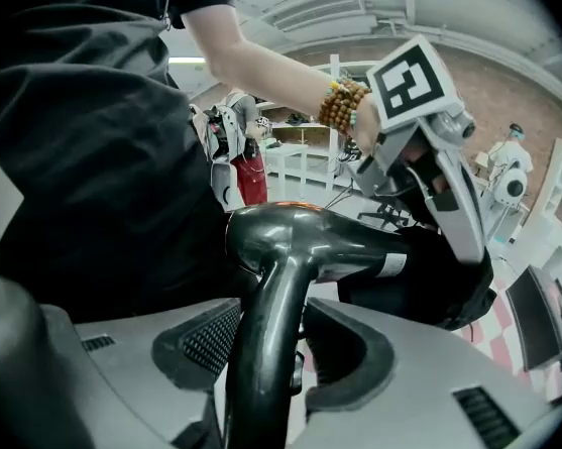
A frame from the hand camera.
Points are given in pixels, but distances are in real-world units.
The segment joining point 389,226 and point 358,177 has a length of 1.75 m.
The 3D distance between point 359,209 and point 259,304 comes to 2.10 m.
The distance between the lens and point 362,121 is 0.14 m.
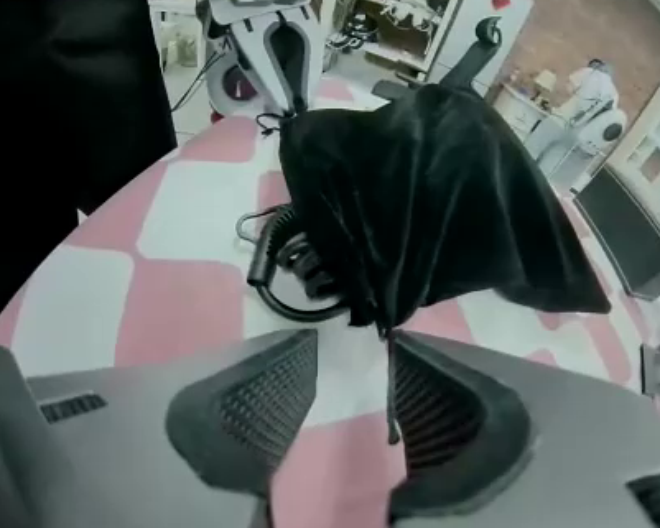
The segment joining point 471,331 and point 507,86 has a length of 2.96 m.
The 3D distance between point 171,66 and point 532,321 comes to 3.14 m.
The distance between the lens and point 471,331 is 0.15 m.
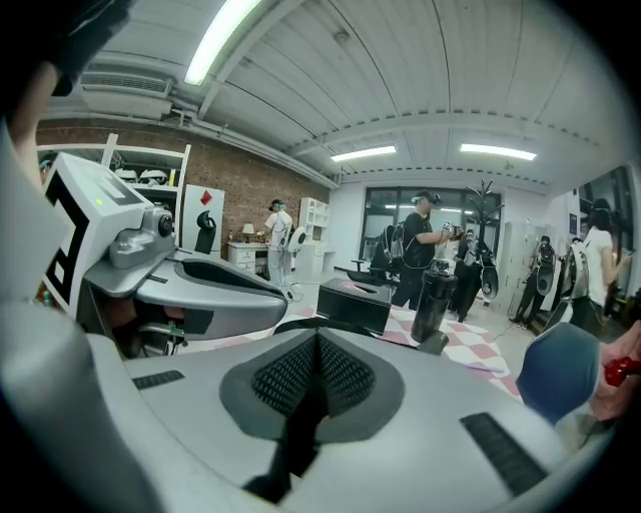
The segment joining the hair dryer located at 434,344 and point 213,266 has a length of 0.43 m.
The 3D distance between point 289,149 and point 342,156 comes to 1.28 m.
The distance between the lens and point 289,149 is 2.96 m.
